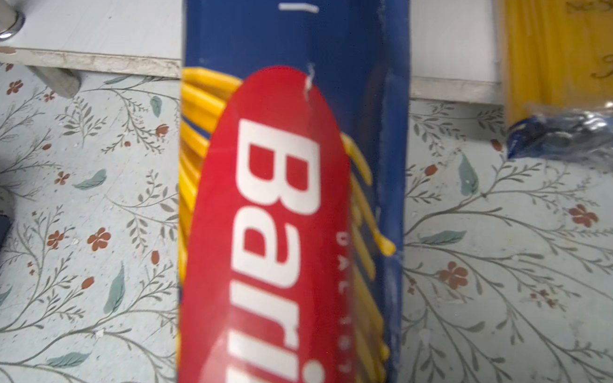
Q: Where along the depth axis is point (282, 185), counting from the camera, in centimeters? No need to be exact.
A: 6 centimeters.
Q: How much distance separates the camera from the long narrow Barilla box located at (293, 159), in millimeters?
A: 63 millimeters.
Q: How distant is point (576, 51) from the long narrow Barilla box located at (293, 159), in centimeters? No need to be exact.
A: 16 centimeters.
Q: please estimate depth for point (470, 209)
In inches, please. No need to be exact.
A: 8 inches.
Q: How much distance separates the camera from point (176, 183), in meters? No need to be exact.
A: 0.24 meters.
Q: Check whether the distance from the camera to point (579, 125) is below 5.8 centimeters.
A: No.
